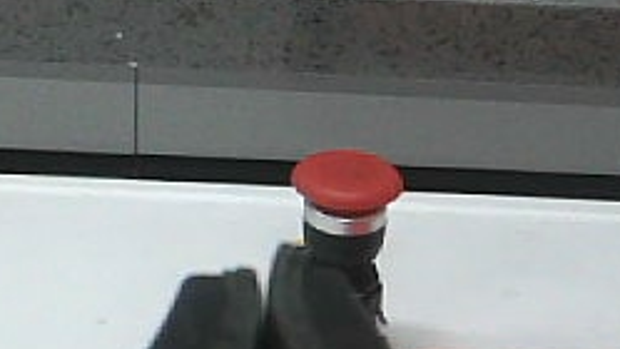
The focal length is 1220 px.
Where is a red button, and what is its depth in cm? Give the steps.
Position in the image: (342, 180)
Edge pixels: (292, 183), (402, 183)
Span in pixels = 402 - 292 = 110 px
Real span ≈ 3.7 cm
Distance from the camera = focal length · real span / span in pixels = 1220 · 3.7 / 110 = 41.0 cm
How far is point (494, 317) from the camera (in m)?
0.48
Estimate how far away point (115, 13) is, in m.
0.54
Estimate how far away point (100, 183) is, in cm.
56.6
